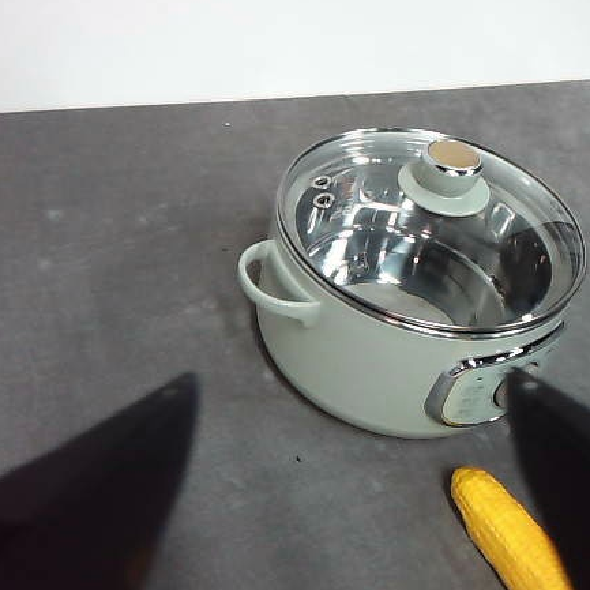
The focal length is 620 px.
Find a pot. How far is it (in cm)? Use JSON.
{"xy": [421, 263], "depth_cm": 59.3}
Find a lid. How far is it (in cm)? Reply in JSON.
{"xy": [500, 258], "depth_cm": 55.8}
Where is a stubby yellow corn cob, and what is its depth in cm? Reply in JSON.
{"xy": [507, 536], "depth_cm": 40.5}
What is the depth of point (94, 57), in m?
0.730
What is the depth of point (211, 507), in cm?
42.1
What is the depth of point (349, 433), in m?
0.485
